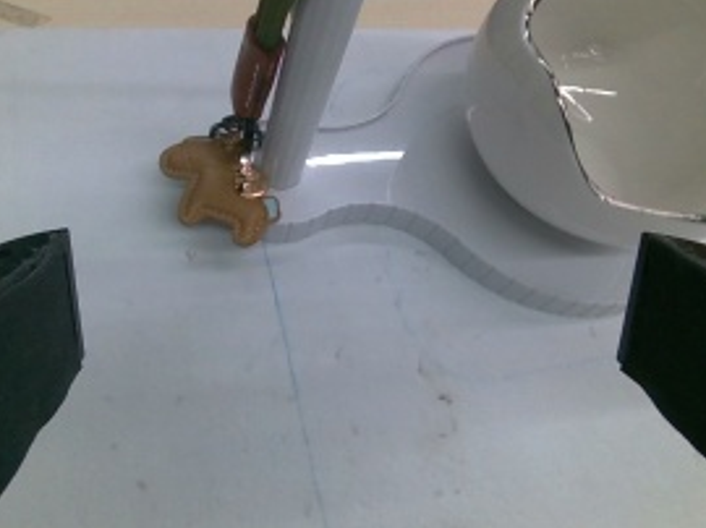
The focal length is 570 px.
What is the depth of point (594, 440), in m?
0.235
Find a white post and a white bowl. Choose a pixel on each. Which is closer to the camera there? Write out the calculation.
White post: pixel (325, 16), depth ~ 17.3 cm
White bowl: pixel (644, 124), depth ~ 27.5 cm
Depths: 17.3 < 27.5
Answer: white post
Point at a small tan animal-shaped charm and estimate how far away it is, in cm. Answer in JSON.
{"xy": [202, 163], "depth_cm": 24.2}
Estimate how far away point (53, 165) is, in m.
0.251
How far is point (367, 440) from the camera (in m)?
0.218
